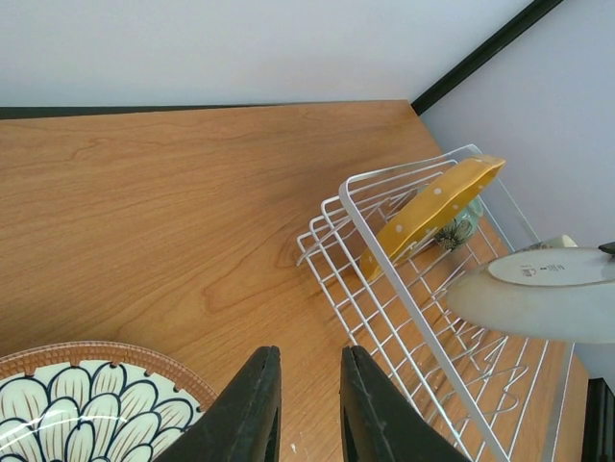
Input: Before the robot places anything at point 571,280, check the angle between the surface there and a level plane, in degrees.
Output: 60 degrees
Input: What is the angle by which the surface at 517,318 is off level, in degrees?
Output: 73 degrees
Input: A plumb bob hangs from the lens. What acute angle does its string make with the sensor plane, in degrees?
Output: 41 degrees
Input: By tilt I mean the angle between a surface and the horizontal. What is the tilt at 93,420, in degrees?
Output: 13 degrees
